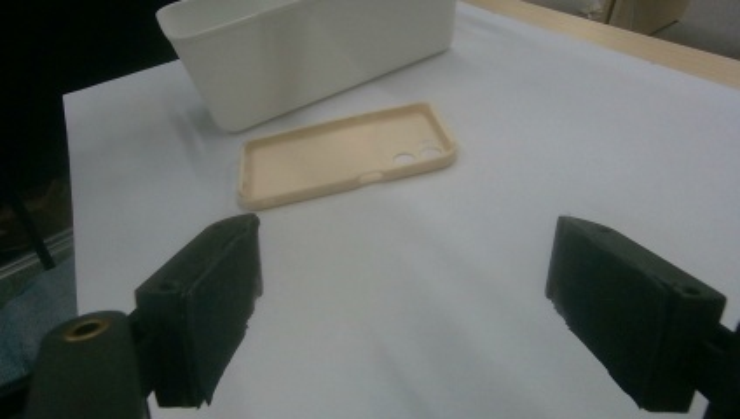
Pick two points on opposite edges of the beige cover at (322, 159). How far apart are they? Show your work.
Actual span: about 16.8 cm
Endpoints: (240, 178), (447, 131)
Span in pixels = sqrt((447 - 240)^2 + (178 - 131)^2) = 212 px
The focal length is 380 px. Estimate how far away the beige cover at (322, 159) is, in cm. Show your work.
Distance = focal length * actual span / span in pixels = 380 * 16.8 / 212 = 30.1 cm
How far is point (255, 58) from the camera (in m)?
0.311
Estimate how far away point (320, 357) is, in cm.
19.7
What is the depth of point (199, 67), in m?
0.297
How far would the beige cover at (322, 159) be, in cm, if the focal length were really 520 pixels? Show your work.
Distance = focal length * actual span / span in pixels = 520 * 16.8 / 212 = 41.2 cm
